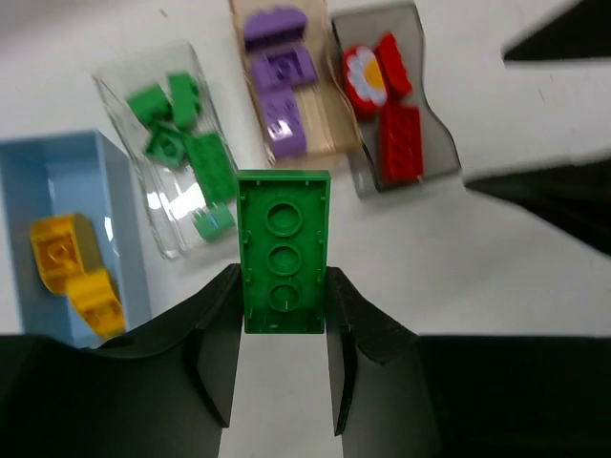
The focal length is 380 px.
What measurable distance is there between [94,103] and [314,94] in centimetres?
21.0

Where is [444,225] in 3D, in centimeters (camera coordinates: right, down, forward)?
(15.1, -0.7, 38.8)

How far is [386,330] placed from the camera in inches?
3.27

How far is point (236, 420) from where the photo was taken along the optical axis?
348 mm

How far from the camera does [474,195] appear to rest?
0.394 m

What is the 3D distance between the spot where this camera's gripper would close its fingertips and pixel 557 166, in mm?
122

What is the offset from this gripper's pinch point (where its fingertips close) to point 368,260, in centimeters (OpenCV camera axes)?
(7.6, 1.1, 22.5)

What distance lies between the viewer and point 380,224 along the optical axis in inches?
14.90

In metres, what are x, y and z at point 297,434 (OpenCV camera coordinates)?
(-0.001, 0.192, 0.355)

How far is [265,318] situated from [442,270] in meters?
0.286

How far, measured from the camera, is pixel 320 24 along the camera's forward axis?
37.6cm

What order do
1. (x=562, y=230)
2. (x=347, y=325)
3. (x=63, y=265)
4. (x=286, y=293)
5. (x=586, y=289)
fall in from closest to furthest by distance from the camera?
(x=347, y=325) < (x=286, y=293) < (x=562, y=230) < (x=63, y=265) < (x=586, y=289)

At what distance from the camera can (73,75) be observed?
13.63 inches

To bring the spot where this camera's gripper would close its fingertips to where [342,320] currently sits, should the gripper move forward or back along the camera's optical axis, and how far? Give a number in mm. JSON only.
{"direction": "back", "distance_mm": 58}

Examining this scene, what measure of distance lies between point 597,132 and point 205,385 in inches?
20.14

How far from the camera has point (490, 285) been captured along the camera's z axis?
0.391 metres

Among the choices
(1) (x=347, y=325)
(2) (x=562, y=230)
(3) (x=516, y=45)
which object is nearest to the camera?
(1) (x=347, y=325)

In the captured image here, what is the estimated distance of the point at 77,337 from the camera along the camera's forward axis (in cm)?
33.0

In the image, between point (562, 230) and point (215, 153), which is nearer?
point (562, 230)

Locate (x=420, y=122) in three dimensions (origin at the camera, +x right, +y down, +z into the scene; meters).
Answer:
(0.112, -0.101, 0.341)

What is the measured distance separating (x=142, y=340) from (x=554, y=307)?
450mm

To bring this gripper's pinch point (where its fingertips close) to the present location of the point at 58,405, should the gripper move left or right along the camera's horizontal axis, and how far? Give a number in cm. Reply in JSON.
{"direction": "left", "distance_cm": 2.1}

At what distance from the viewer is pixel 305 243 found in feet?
0.456

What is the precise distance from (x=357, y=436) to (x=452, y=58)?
0.429 metres

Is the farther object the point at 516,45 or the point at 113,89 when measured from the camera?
the point at 113,89

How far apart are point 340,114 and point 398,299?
0.190m

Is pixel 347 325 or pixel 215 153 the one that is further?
pixel 215 153
